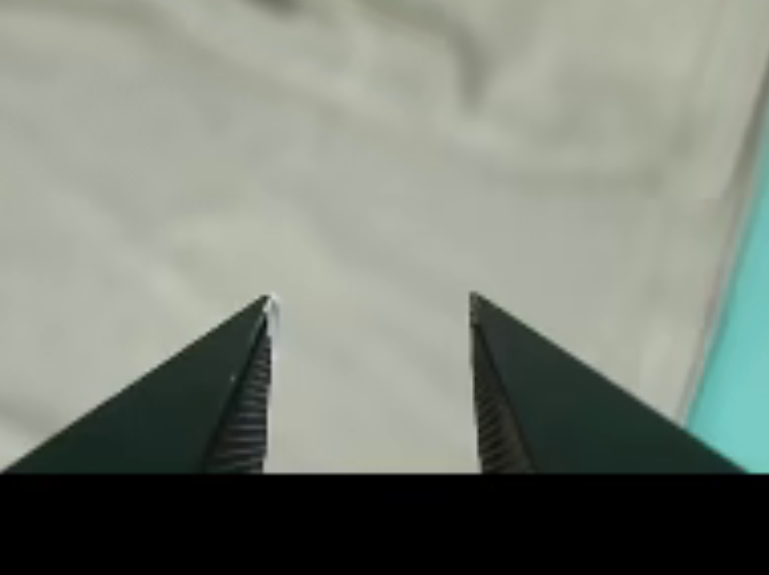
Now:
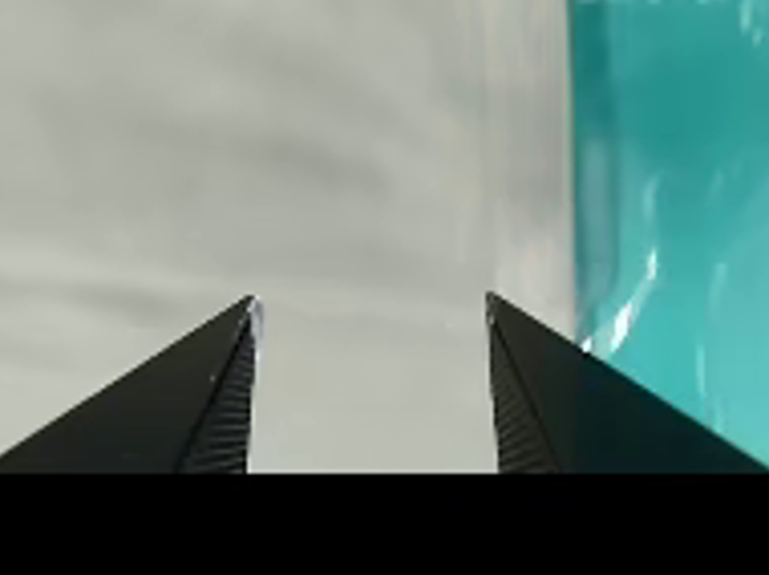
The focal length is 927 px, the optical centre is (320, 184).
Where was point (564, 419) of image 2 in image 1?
on the gripper
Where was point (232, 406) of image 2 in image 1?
on the gripper
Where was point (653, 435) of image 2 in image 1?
on the gripper
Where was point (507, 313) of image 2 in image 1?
on the gripper
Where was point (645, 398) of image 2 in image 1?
on the gripper
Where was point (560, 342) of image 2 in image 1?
on the gripper
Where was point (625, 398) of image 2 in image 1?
on the gripper
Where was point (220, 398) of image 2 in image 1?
on the gripper
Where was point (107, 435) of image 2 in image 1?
on the gripper
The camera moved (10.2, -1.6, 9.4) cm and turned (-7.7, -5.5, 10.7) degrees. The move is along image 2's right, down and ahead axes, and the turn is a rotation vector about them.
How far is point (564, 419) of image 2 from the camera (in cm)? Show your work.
Match in image 1: it moves with the camera, so can't triangulate
Estimated depth ≈ 13.0 cm
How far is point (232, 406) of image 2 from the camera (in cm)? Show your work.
Match in image 1: it moves with the camera, so can't triangulate
Estimated depth ≈ 14.5 cm
